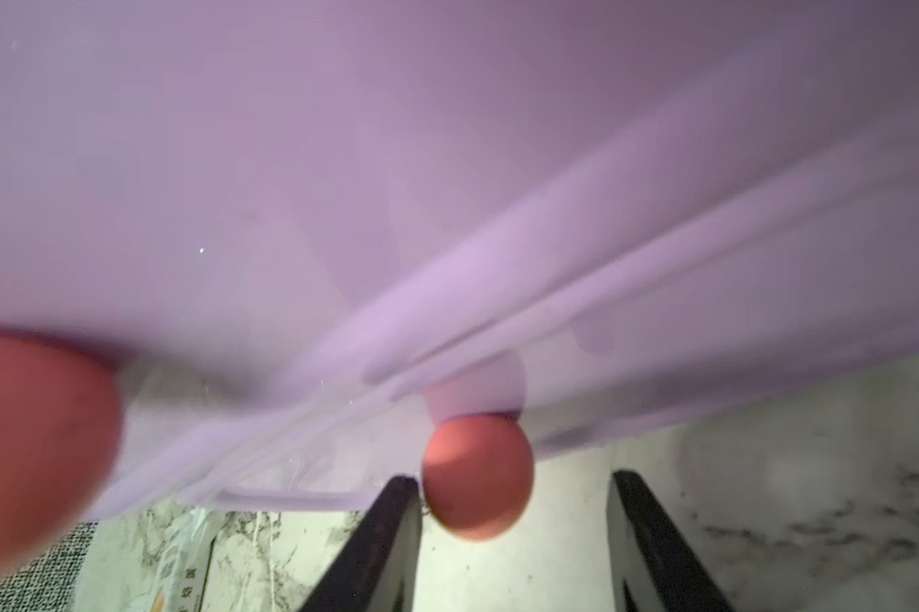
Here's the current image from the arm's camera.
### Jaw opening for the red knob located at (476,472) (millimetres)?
About 22 millimetres.

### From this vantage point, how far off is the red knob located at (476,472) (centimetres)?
Maybe 8.9 centimetres.

